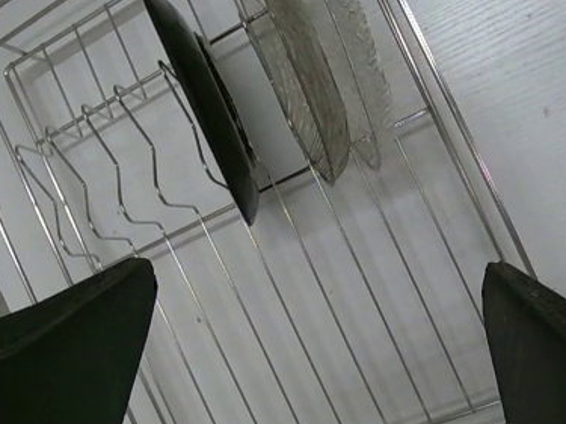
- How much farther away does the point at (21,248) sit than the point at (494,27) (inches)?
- around 5.3 inches
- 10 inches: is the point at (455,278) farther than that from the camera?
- yes
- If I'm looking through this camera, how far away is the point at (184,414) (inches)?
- around 18.7 inches
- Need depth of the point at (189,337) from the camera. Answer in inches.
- around 18.4 inches
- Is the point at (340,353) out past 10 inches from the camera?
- yes
